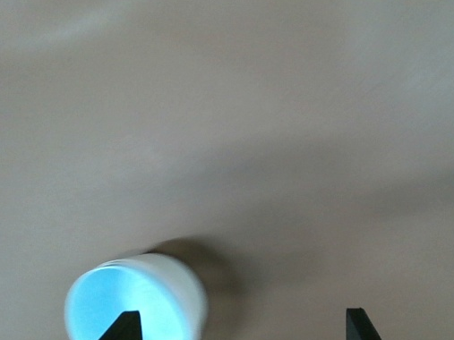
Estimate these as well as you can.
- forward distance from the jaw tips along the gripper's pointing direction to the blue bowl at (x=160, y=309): 16 cm
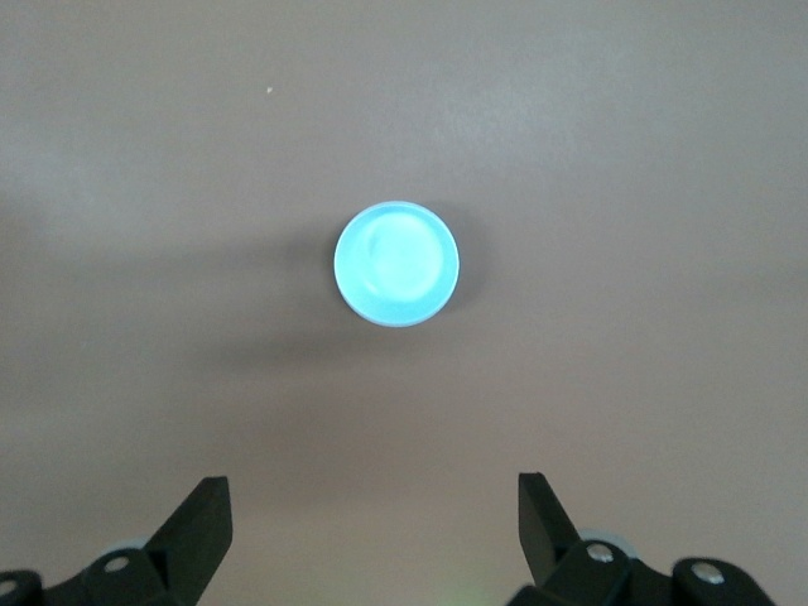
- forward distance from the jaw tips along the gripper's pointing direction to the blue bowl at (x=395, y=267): 36 cm
